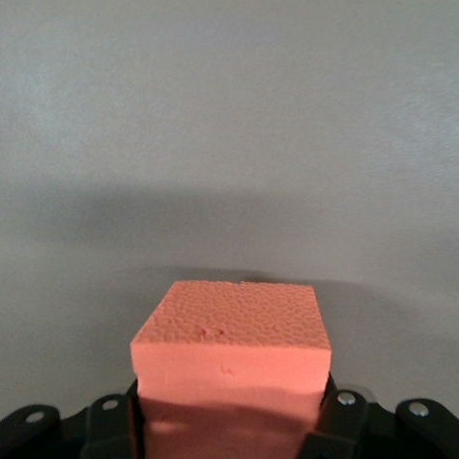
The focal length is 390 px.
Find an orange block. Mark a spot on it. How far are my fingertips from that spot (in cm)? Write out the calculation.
Where the fingertips would meet: pixel (238, 360), depth ≈ 16.4 cm
Orange block: pixel (232, 358), depth ≈ 11.3 cm
Ahead = object depth − fingertip depth = 11.3 − 16.4 = -5.1 cm
Right of the fingertips ≈ 0.2 cm
Down from the fingertips ≈ -1.9 cm
Distance = √(ahead² + right² + down²) = √((-5.1)² + 0.2² + (-1.9)²) = 5.4 cm
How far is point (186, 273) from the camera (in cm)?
21.8
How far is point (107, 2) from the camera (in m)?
0.206
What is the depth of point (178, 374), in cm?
11.3
